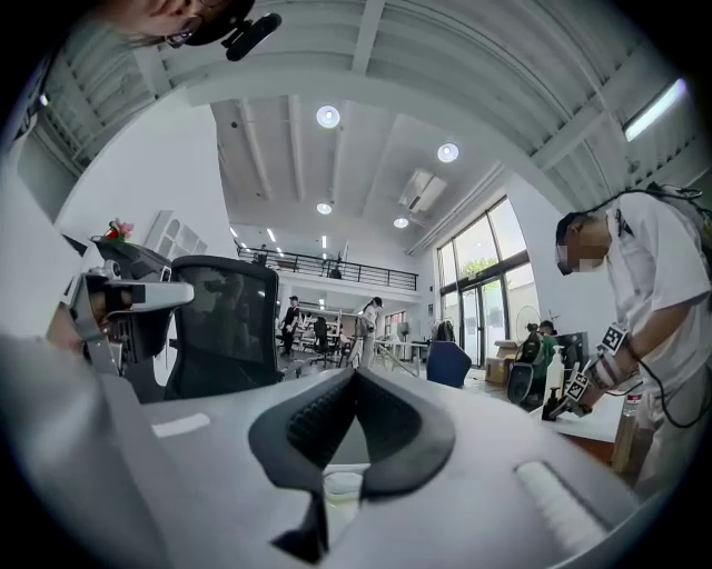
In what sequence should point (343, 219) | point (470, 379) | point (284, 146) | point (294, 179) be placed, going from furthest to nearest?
1. point (343, 219)
2. point (294, 179)
3. point (284, 146)
4. point (470, 379)

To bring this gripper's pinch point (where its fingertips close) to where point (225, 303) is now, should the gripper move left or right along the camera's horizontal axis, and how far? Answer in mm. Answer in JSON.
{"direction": "left", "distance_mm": 432}

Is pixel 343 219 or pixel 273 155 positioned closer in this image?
pixel 273 155

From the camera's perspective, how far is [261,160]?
4.42m

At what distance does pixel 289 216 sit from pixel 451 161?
5.77 m

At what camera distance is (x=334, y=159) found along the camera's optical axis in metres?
4.47

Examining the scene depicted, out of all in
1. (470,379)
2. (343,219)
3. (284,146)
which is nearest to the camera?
(470,379)

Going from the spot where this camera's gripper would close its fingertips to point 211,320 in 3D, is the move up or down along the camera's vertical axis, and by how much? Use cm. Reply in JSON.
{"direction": "down", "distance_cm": 7.9}

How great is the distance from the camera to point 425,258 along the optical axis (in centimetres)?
618.9

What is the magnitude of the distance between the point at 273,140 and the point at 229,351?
6100 mm

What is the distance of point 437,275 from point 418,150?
3.99 metres

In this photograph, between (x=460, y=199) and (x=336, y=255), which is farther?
(x=336, y=255)

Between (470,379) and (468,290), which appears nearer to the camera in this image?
(470,379)

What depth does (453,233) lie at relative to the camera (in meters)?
5.06

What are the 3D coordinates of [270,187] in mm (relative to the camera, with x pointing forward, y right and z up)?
(5505, -3369, 3715)

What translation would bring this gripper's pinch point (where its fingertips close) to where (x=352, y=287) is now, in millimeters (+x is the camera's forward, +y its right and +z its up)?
(6045, -221, -92)

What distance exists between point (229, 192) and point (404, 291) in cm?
805.3

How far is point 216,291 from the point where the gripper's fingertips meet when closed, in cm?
58.1

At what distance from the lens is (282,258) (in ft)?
20.07

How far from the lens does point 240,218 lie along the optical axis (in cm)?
569.9

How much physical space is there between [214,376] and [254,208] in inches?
288.48

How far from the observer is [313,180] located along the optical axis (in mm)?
5257

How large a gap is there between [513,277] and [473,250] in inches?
61.67

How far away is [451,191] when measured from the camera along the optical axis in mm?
4280

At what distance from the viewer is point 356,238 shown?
656.0cm

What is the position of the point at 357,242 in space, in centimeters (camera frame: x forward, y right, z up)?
(673.4, -2.5, 166.5)

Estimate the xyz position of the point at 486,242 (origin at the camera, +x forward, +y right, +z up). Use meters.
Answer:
(3.987, 3.630, 1.149)
